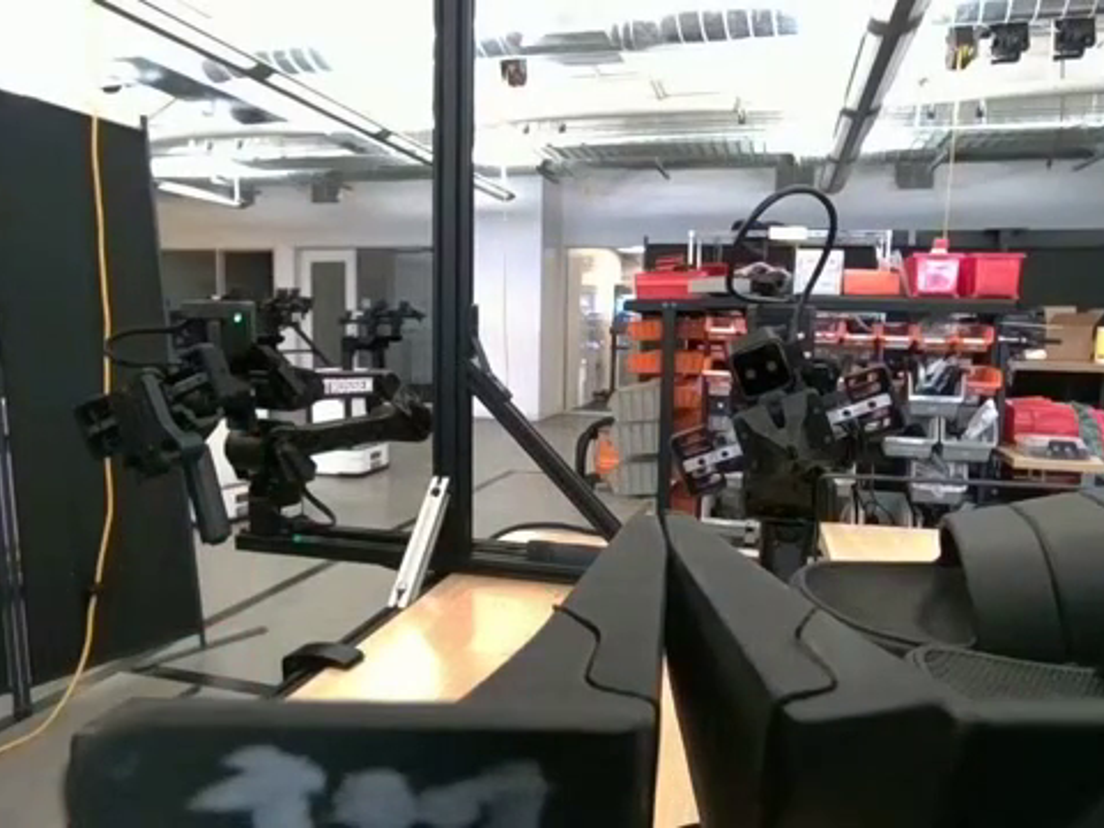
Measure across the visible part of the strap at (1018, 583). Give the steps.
Physical size: about 2.6 cm
Edges: (970, 598), (1048, 575)
Apparent size = sqrt((1048 - 970)^2 + (598 - 575)^2) = 81 px
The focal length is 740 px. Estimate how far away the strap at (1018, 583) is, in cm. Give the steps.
Distance = focal length * physical size / apparent size = 740 * 2.6 / 81 = 23.8 cm
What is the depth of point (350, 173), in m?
5.084
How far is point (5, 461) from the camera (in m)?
2.111
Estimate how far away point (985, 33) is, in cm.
381.1
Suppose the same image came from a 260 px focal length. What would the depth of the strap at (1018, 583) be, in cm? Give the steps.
Distance = focal length * physical size / apparent size = 260 * 2.6 / 81 = 8.3 cm
